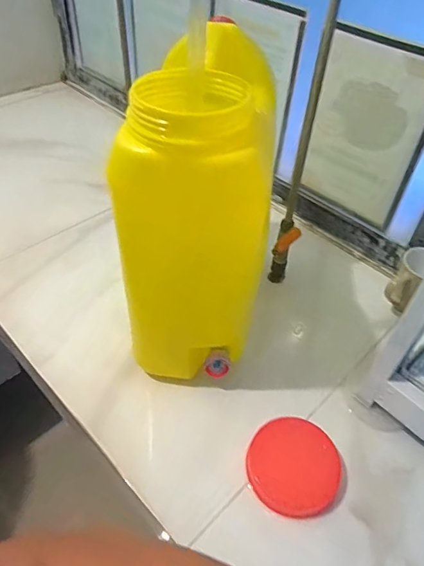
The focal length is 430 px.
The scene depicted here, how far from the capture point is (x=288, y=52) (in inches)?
30.63

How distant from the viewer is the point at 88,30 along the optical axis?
4.094 feet

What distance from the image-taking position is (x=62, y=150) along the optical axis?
1033mm

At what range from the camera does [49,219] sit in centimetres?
105.0

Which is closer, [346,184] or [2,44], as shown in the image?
[346,184]

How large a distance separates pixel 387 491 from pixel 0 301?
0.67 meters

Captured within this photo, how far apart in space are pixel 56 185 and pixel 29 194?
2.65 inches

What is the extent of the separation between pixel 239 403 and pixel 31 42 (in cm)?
120.3

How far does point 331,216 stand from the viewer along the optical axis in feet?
2.90

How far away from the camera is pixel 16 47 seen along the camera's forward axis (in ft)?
4.05

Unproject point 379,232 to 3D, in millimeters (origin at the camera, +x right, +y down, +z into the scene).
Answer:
(317, -96, 822)

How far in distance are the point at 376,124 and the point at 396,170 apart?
0.285 feet

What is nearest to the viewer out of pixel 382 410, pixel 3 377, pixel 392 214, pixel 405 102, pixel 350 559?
pixel 350 559

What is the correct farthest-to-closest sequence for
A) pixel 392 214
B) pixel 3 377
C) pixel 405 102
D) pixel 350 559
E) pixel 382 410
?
pixel 3 377
pixel 392 214
pixel 405 102
pixel 382 410
pixel 350 559

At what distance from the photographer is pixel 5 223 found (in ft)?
3.38

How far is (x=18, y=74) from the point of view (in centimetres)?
127.1

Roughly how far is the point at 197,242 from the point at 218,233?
0.085ft

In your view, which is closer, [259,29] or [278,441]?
[278,441]

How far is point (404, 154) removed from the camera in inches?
28.87

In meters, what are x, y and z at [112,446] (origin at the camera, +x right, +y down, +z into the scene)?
(-0.142, 0.232, 0.615)

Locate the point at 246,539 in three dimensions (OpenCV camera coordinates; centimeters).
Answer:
(4.2, 31.4, 53.1)

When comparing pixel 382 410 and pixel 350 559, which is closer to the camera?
pixel 350 559

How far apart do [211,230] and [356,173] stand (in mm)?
436
